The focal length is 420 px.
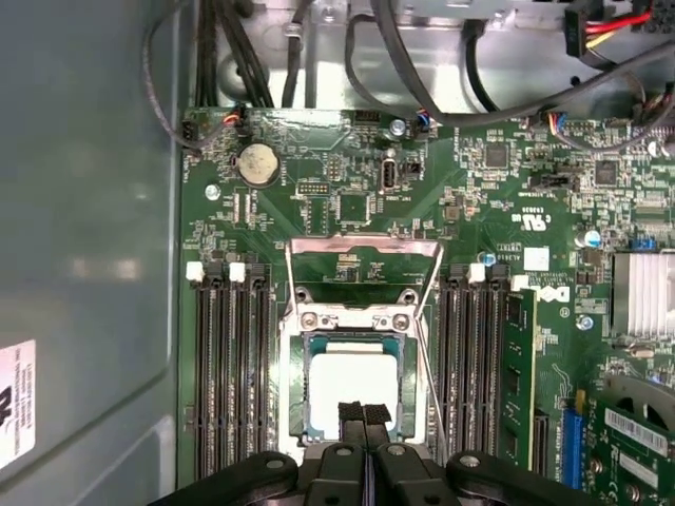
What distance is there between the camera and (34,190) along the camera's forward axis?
10.9 centimetres

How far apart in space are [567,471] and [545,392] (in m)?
0.041

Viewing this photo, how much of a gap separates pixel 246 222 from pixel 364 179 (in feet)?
0.213

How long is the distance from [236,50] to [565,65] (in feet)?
0.596

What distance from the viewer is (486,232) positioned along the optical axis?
8.54 inches

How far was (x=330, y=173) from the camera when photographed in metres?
0.215

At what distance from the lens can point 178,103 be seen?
0.210 m

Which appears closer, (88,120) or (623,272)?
(88,120)

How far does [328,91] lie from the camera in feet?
0.753

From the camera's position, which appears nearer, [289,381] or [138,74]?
[138,74]

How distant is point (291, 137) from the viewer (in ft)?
0.706

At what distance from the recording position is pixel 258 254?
0.707 feet

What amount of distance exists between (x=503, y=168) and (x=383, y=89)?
3.06 inches

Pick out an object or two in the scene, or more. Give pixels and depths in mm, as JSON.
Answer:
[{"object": "cpu cover", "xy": [364, 246], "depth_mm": 214}, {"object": "grey case wall", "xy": [85, 265], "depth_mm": 136}]

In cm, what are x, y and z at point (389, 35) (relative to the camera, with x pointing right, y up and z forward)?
(1.9, 8.1, 15.1)

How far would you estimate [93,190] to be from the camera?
138mm

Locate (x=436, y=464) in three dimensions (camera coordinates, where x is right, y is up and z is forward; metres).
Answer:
(0.026, -0.054, 0.109)

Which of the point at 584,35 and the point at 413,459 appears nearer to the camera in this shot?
the point at 413,459
